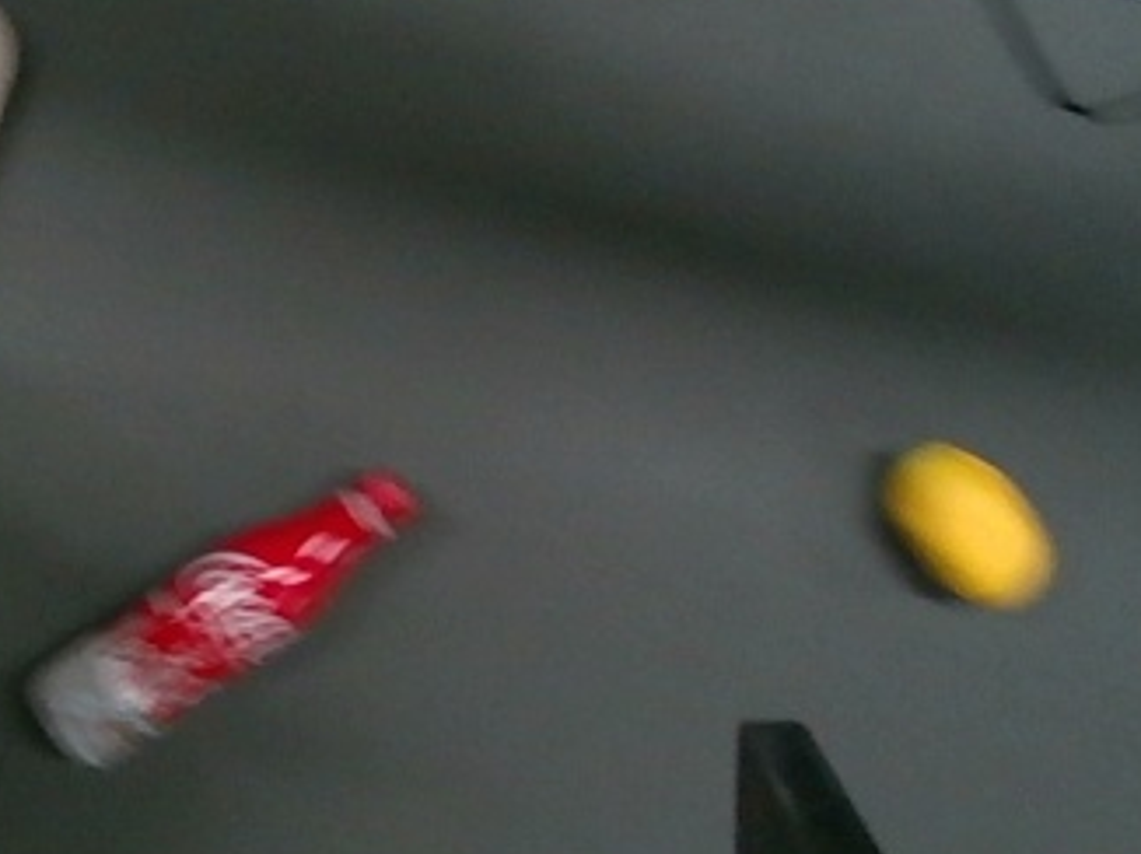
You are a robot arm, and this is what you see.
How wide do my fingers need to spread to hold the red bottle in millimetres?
56
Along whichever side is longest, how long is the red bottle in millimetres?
200
